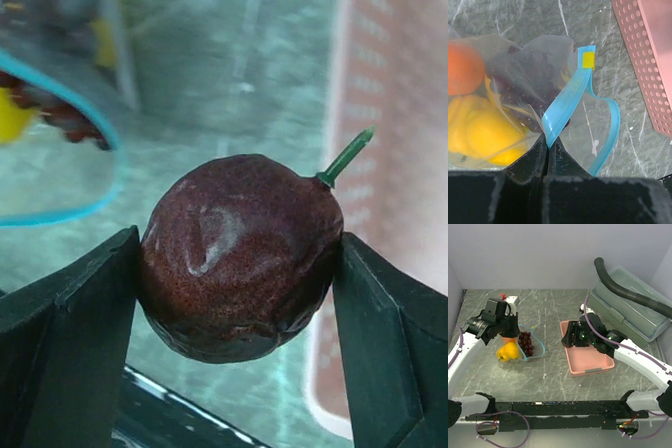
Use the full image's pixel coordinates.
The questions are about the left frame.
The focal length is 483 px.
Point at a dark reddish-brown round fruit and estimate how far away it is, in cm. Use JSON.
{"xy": [241, 255], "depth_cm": 11.5}
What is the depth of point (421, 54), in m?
0.28
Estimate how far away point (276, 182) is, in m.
0.13
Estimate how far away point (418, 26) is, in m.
0.28
